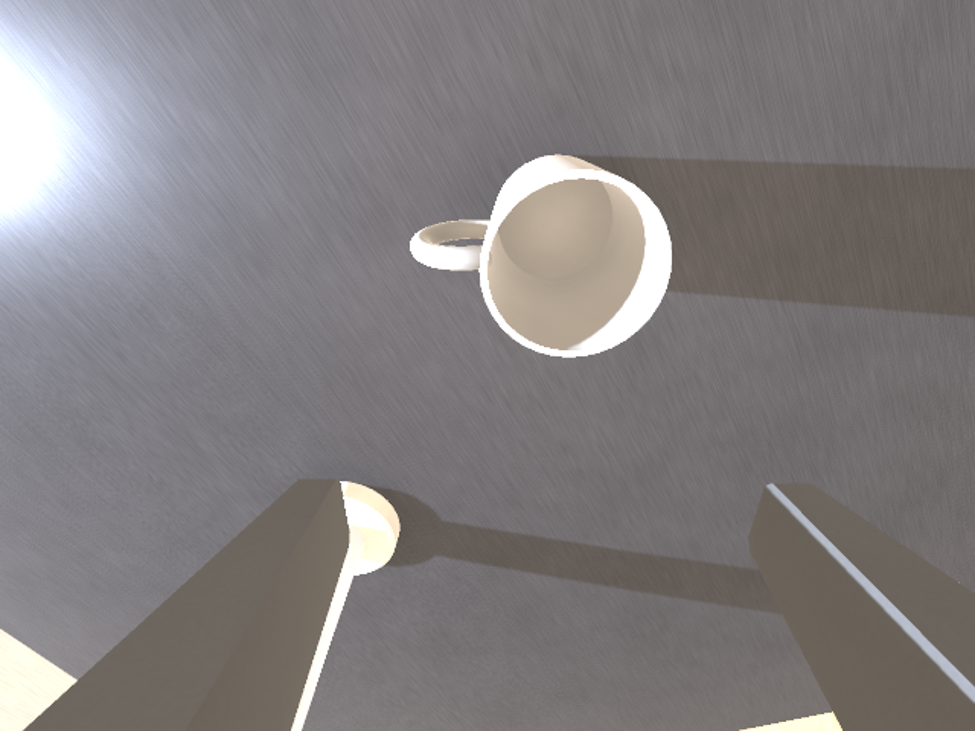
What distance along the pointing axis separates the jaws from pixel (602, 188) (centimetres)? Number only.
21.2

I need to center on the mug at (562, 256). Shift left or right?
right

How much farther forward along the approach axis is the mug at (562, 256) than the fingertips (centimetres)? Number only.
21.4

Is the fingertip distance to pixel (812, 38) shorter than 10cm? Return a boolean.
False

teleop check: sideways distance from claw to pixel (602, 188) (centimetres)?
4.8 to the right

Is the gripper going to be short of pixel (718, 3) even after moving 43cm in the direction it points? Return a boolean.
False

